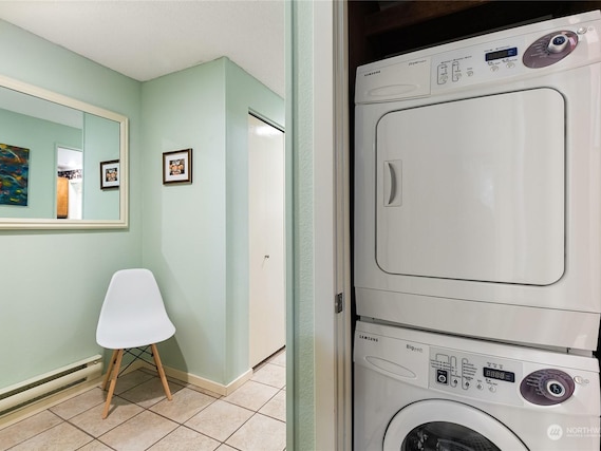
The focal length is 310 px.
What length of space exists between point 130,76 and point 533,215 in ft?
9.48

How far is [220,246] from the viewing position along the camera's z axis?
2.23 meters

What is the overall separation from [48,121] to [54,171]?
0.33 metres

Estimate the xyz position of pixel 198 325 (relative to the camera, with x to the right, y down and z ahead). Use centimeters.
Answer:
(-80, 78, 234)

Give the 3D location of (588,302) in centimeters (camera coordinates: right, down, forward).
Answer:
(75, 20, 84)

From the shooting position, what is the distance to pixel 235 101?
2.31 m

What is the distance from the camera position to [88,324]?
2.22 meters

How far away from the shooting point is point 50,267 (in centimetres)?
200

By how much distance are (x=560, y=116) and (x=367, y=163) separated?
1.75ft

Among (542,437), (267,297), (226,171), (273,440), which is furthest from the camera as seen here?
(267,297)

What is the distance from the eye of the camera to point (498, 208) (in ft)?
3.06

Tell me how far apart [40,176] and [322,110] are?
81.7 inches

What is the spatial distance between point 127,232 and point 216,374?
53.0 inches

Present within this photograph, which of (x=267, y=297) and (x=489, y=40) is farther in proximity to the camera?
(x=267, y=297)

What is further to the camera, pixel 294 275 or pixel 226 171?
pixel 226 171

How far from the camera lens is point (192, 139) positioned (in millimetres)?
2347

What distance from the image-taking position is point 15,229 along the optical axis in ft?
6.01

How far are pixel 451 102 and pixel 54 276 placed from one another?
2.51 m

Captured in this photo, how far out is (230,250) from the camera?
227 centimetres

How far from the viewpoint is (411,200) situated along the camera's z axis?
1039mm

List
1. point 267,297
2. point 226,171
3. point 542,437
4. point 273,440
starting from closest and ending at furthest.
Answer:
1. point 542,437
2. point 273,440
3. point 226,171
4. point 267,297

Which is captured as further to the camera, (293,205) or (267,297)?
(267,297)

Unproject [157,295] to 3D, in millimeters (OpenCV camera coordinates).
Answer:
(-1132, 552, 2371)
